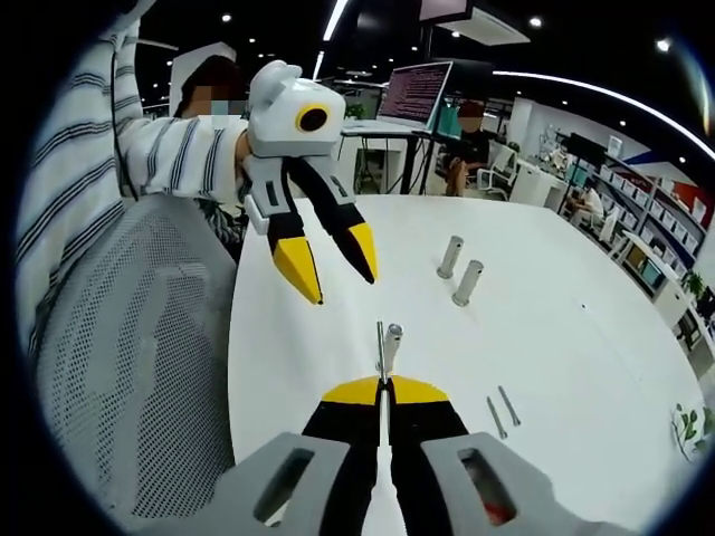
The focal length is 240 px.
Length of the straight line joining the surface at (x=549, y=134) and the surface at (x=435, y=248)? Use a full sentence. distance from the surface at (x=549, y=134) to the surface at (x=435, y=248) is roughly 5.960 m
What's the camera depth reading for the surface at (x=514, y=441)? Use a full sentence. The distance between the lens and the surface at (x=514, y=441) is 0.159 m.
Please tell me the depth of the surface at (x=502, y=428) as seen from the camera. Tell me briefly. The depth of the surface at (x=502, y=428) is 0.173 m.
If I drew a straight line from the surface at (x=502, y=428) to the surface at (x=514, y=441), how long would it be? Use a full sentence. The surface at (x=502, y=428) and the surface at (x=514, y=441) are 0.022 m apart.
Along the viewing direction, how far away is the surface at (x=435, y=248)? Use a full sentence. From the lens, the surface at (x=435, y=248) is about 0.414 m away.
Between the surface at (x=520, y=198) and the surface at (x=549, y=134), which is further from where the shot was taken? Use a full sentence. As for the surface at (x=549, y=134) and the surface at (x=520, y=198), the farther away is the surface at (x=549, y=134).
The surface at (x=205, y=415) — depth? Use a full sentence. From where the picture was taken, the surface at (x=205, y=415) is about 0.158 m away.
